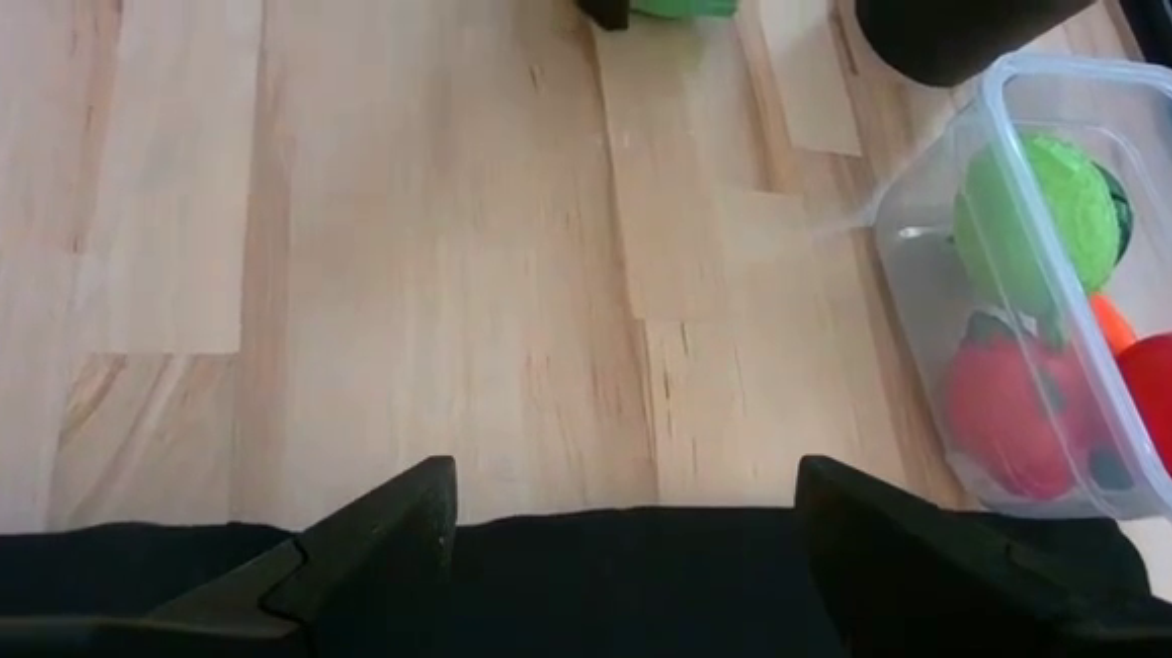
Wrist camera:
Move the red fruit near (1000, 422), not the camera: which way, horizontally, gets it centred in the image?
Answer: Left
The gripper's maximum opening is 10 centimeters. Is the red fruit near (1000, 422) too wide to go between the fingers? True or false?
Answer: False
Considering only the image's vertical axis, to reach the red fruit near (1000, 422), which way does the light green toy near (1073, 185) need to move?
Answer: Down
